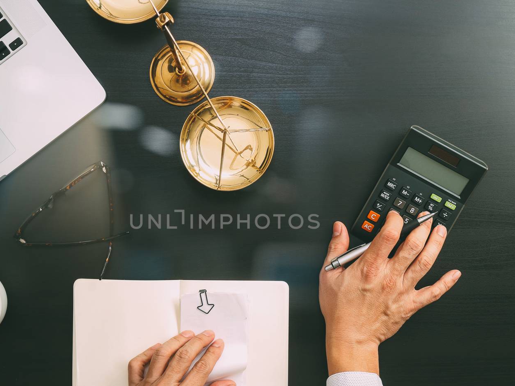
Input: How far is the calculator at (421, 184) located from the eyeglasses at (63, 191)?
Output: Around 40.1cm.
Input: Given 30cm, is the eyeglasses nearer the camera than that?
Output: No
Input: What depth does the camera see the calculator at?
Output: Somewhere near 50.3cm.
